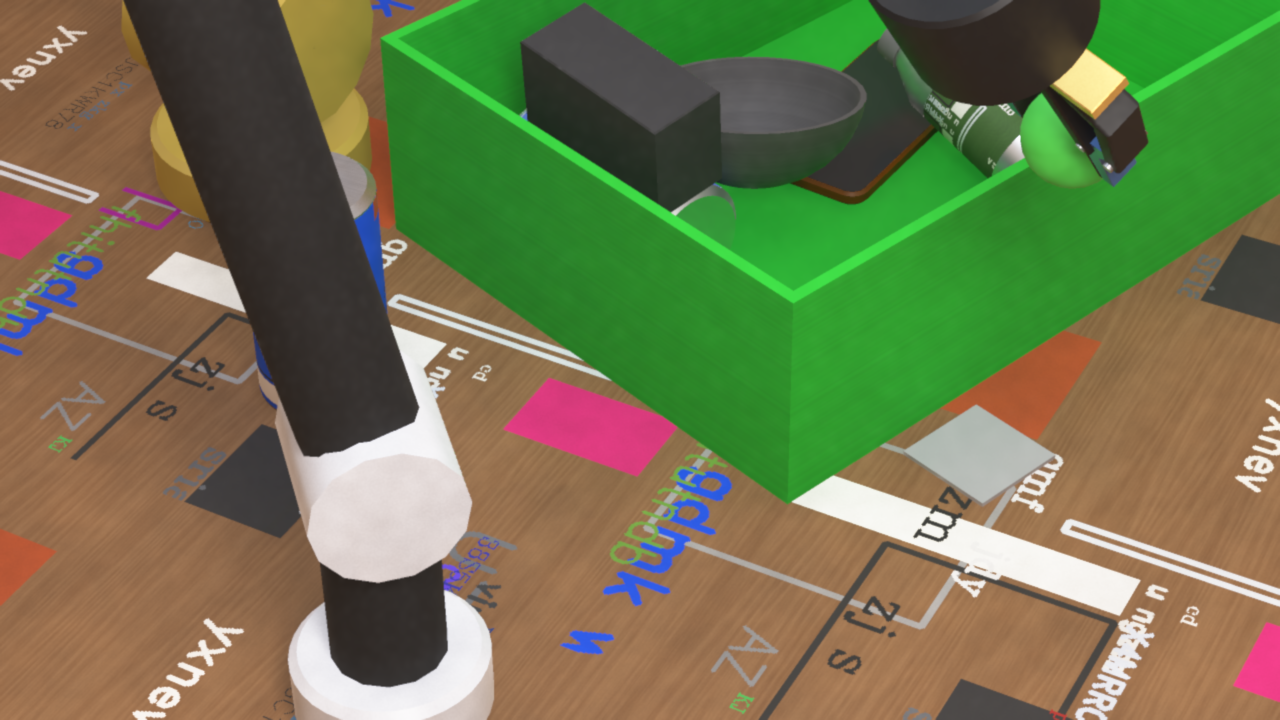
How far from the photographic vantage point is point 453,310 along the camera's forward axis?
1.44m

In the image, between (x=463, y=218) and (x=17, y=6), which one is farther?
(x=17, y=6)

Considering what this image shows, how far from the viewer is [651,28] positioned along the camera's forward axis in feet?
5.07

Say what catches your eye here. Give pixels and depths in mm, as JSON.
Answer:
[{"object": "box", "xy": [623, 106], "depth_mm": 1353}]

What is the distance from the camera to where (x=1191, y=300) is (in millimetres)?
1434

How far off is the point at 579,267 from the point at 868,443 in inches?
6.52

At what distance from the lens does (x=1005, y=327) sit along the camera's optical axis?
1.38m

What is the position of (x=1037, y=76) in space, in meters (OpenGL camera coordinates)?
(0.145, 0.103, -1.016)

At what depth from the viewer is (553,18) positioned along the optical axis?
4.882 feet

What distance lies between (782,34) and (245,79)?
2.284 ft

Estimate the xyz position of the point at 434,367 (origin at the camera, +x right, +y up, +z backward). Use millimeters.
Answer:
(-103, -4, -1399)

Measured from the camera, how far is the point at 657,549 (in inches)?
50.88

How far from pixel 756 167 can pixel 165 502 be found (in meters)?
0.34

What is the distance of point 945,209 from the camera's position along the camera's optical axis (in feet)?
4.25

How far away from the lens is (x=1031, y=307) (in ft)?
4.54

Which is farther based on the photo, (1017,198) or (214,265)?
(214,265)

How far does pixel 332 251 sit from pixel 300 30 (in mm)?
425
